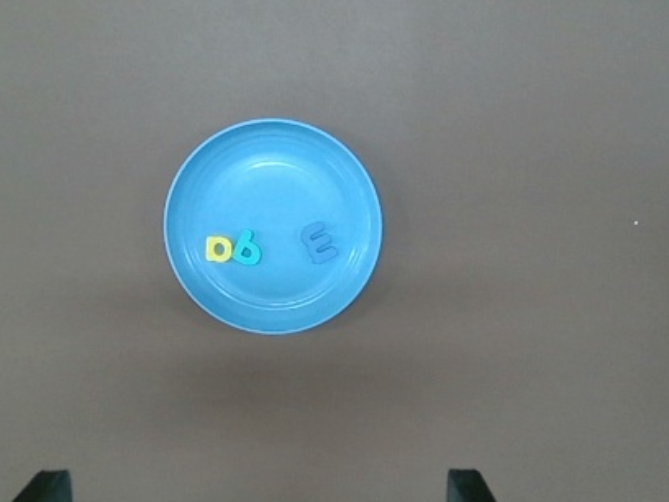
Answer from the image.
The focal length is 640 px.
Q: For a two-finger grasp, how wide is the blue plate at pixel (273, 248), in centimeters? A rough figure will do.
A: About 20 centimeters, judging by the image.
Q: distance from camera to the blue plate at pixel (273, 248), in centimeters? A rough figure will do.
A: About 60 centimeters.
